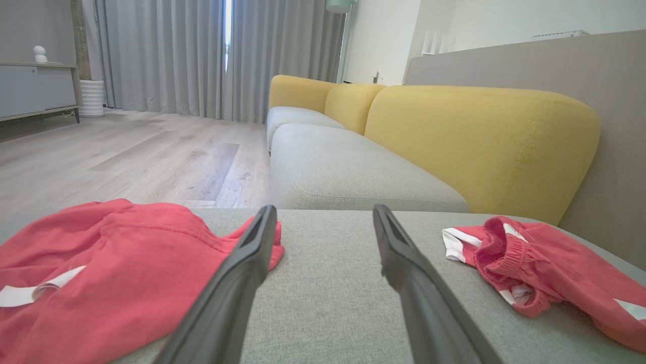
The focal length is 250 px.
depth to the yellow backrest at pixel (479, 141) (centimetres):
77.6
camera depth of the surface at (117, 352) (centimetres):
16.0
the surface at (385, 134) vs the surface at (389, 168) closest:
surface at (389, 168)
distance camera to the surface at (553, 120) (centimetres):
62.8
